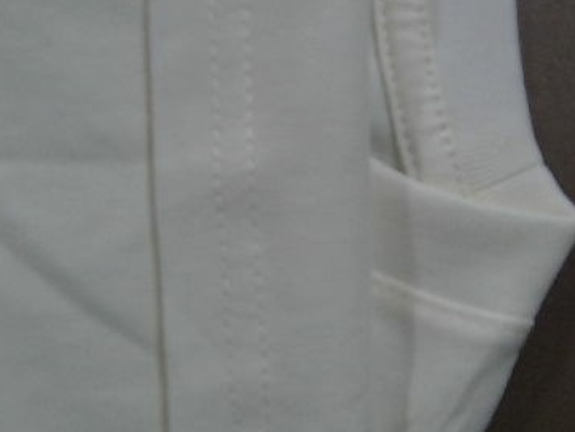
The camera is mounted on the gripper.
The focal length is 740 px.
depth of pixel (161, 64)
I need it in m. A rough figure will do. Maybe 0.14 meters.
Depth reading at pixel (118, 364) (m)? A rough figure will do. It's about 0.14 meters away.
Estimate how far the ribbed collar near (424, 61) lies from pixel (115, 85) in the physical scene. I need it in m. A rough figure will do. About 0.06 meters.
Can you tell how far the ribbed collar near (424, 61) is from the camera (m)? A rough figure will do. The ribbed collar near (424, 61) sits about 0.15 meters away.
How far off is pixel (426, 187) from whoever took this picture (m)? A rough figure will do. Maybe 0.14 meters.
